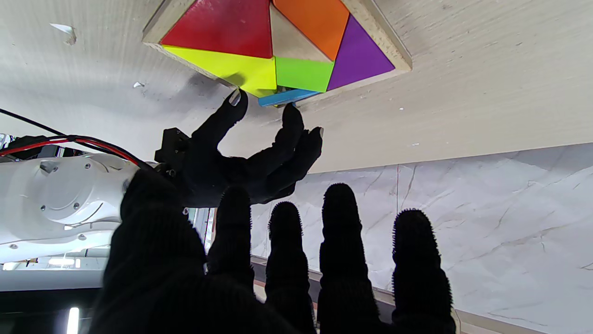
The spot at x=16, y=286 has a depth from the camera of 151.8in.
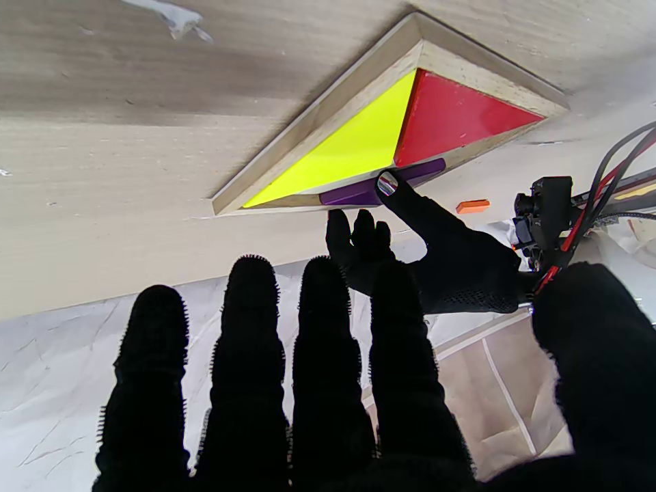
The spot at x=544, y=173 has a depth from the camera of 18.7in.
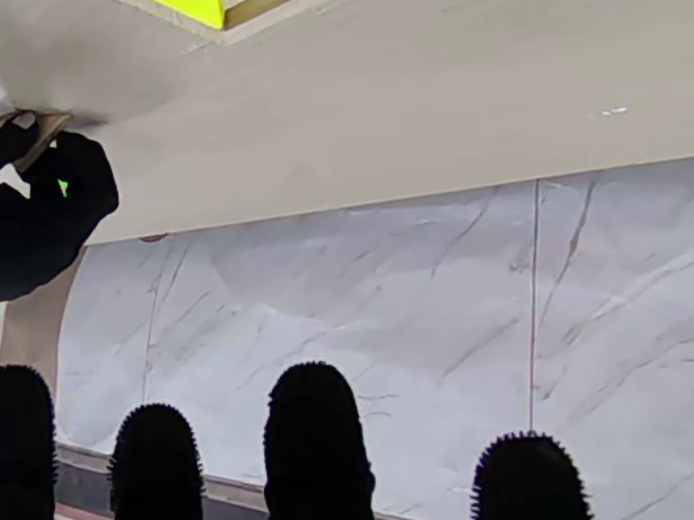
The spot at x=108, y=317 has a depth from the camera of 35.8in.
